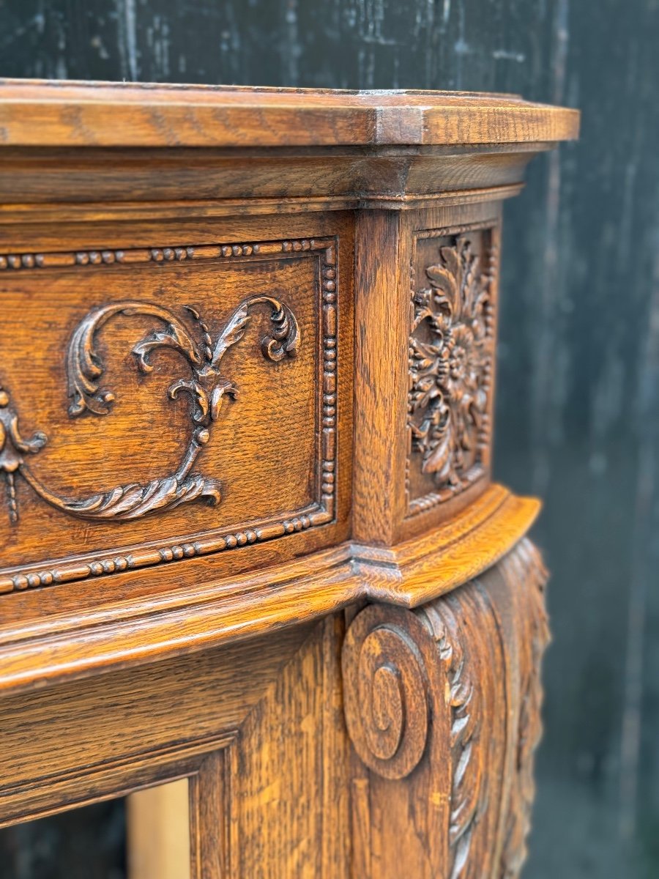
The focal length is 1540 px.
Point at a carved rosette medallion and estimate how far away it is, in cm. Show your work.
Position in the image: (449, 363)
Edge pixels: (441, 500), (462, 231)
Apparent size = √((462 − 441)² + (500 − 231)²) = 270 px
Actual size ≈ 15.6 cm
Distance from the camera = focal length × actual size / apparent size = 1540 × 15.6 / 270 = 89.0 cm
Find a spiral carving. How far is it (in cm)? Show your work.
Position in the image: (386, 691)
Edge pixels: (375, 605), (392, 777)
Apparent size = √((392 − 375)² + (777 − 605)²) = 173 px
Actual size ≈ 9.8 cm
Distance from the camera = focal length × actual size / apparent size = 1540 × 9.8 / 173 = 87.2 cm
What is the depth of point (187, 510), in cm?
80.4
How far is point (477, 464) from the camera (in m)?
0.97
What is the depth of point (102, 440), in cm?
76.8
